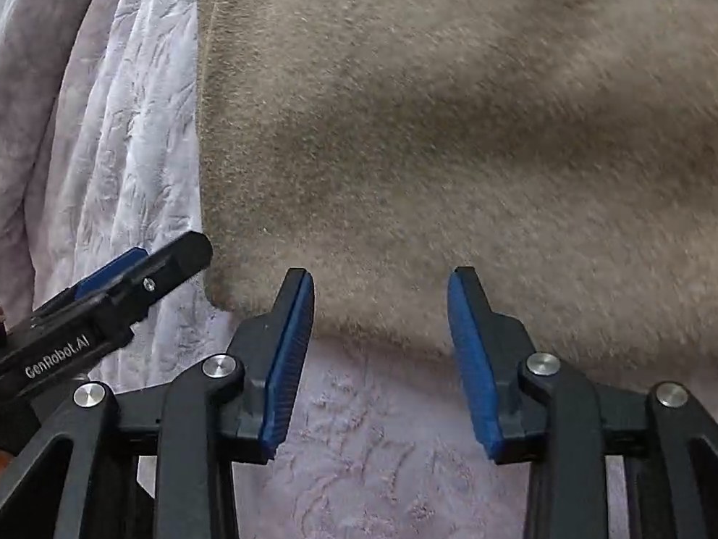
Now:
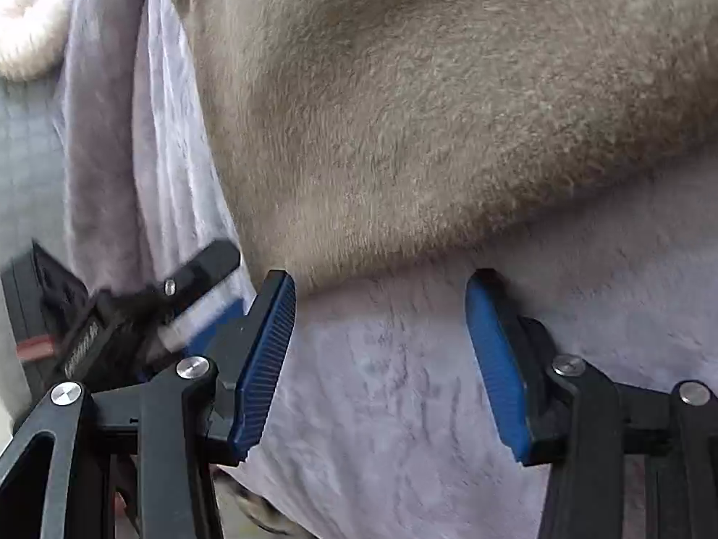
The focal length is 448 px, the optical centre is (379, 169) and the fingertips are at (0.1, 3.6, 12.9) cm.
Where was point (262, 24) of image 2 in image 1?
[336, 68]
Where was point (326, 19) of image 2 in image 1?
[423, 119]
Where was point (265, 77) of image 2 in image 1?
[314, 118]
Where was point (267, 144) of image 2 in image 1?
[279, 173]
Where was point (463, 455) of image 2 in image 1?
[398, 498]
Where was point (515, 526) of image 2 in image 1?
out of view
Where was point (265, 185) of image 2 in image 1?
[258, 204]
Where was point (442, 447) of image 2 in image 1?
[376, 487]
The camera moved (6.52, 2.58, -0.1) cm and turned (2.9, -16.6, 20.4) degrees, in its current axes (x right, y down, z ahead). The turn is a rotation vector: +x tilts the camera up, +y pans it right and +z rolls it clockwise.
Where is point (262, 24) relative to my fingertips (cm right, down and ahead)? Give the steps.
In image 1: (336, 68)
Lens distortion: small
Without the rotation = (336, 68) rotated by (-2.9, 16.6, -20.4) degrees = (435, 89)
Parallax in x = 435 - 262 = 173 px
Pixels from centre = 435 - 379 = 56 px
Depth = (focal length * move right - pixels from centre * move ahead) / parallax = (448 * 6.52 - 56 * (-0.1)) / 173 = (2920.96 - (-5.6)) / 173 = 2926.56 / 173 = 16.9 cm
Right of the camera: about -4.7 cm
Down from the camera: about -5.8 cm
From the fingertips = (right, down, depth) - fingertips = (-4.7, -5.8, 16.9) - (0.1, 3.6, 12.9) = (-4.8, -9.4, 4.0) cm
If I closed now, would that point be between the fingertips? no
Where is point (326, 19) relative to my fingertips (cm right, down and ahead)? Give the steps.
In image 1: (423, 119)
Lens distortion: small
Without the rotation = (423, 119) rotated by (-2.9, 16.6, -20.4) degrees = (540, 102)
Parallax in x = 540 - 326 = 214 px
Pixels from centre = 540 - 379 = 161 px
Depth = (focal length * move right - pixels from centre * move ahead) / parallax = (448 * 6.52 - 161 * (-0.1)) / 214 = (2920.96 - (-16.1)) / 214 = 2937.06 / 214 = 13.7 cm
Right of the camera: about -1.7 cm
Down from the camera: about -4.8 cm
From the fingertips = (right, down, depth) - fingertips = (-1.7, -4.8, 13.7) - (0.1, 3.6, 12.9) = (-1.8, -8.4, 0.8) cm
If I closed now, would that point be between the fingertips? no
